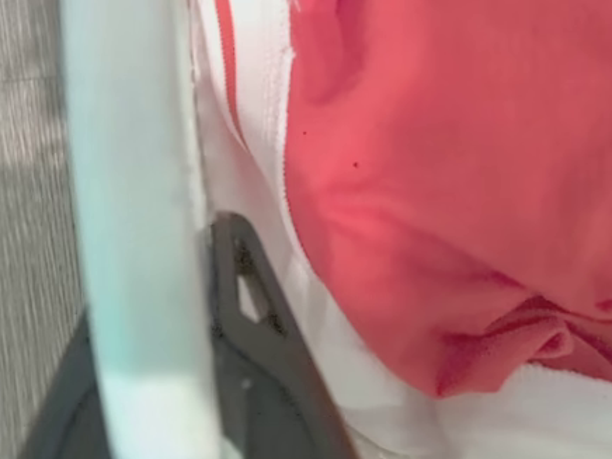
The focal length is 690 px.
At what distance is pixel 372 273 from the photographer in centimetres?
18.0

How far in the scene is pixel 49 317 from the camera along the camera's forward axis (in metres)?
0.270

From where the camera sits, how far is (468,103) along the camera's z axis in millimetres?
174

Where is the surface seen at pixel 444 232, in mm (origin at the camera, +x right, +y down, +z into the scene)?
(34, 0, 180)

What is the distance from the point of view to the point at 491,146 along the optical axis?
0.583 ft

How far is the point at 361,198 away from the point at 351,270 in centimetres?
1.8

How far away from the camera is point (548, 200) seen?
183 mm

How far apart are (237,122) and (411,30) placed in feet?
0.162

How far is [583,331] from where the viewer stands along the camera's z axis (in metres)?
0.204

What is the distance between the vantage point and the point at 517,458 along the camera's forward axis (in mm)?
201

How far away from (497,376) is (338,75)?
9.0 cm

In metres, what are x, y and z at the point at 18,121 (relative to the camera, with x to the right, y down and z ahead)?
(-0.112, -0.042, 0.254)

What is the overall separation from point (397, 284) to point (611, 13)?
3.30 inches

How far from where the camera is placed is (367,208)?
174 millimetres

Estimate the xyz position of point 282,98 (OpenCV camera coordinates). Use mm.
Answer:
(-5, -30, 154)

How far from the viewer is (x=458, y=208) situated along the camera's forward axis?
0.180 m

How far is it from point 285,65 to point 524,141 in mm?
65
